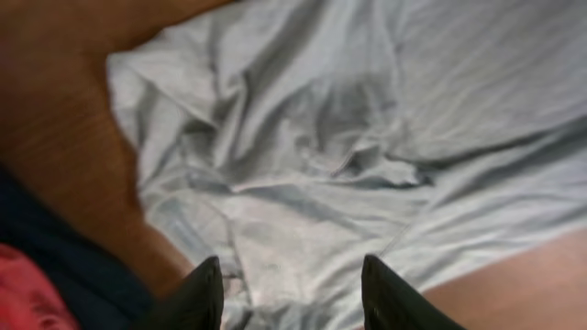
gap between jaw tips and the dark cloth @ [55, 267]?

234 mm.

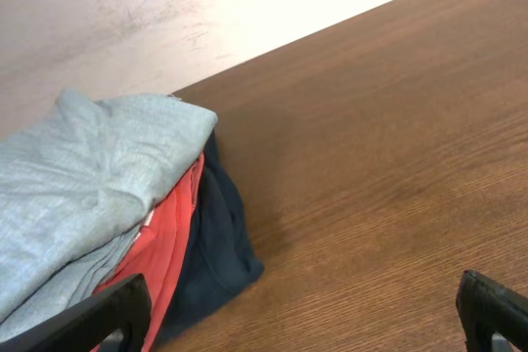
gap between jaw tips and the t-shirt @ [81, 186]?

201 mm.

